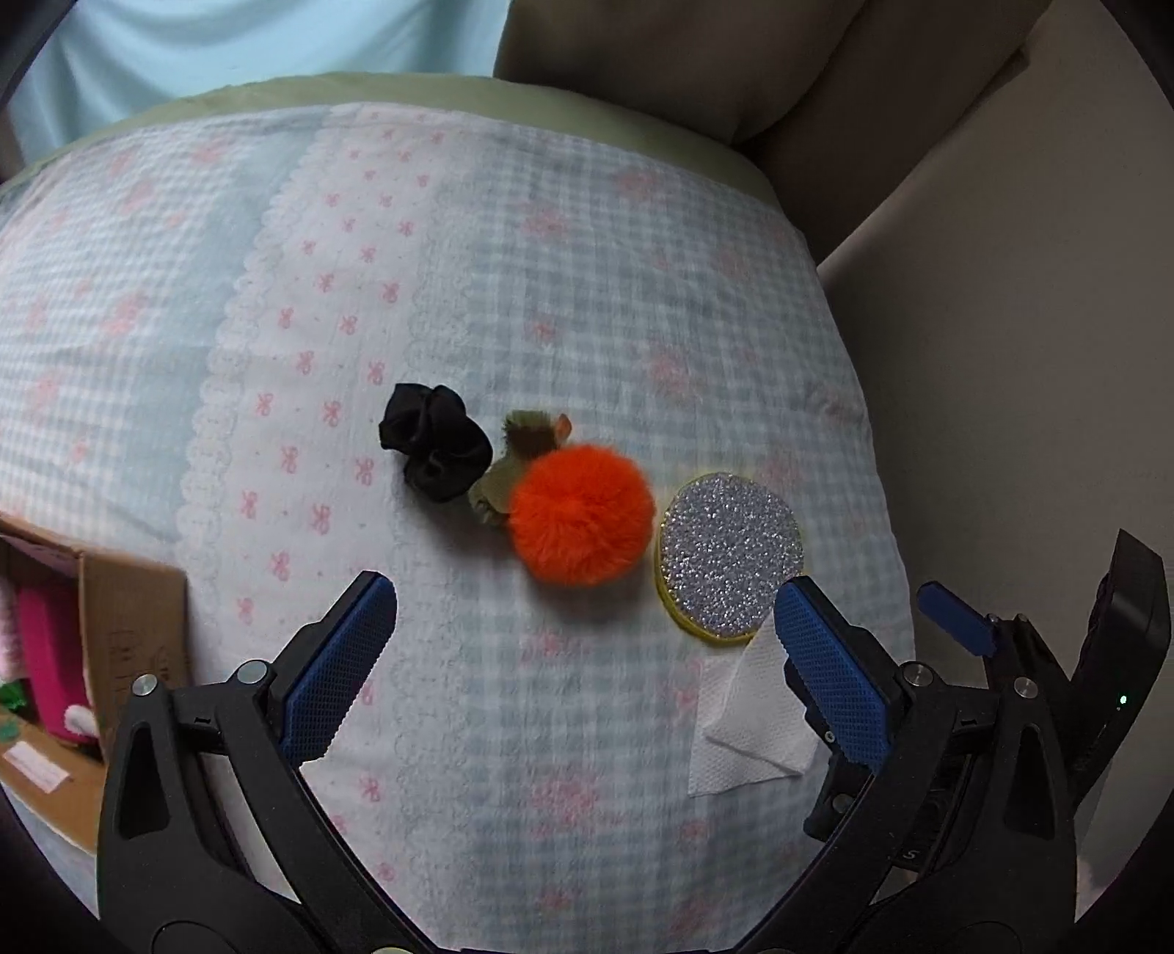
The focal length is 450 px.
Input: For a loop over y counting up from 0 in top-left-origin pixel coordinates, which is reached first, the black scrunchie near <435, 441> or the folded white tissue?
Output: the black scrunchie
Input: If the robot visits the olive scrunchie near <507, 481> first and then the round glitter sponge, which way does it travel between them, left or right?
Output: right
